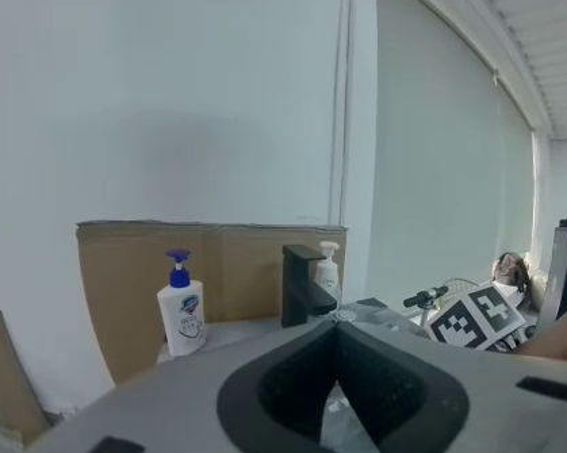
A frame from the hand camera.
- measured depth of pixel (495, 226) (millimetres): 1158
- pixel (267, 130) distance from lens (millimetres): 459
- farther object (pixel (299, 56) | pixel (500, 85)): pixel (500, 85)
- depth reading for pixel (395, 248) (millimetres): 829
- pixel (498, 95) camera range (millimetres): 1035
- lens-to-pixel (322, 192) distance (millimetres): 508
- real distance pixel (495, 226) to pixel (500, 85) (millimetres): 1482
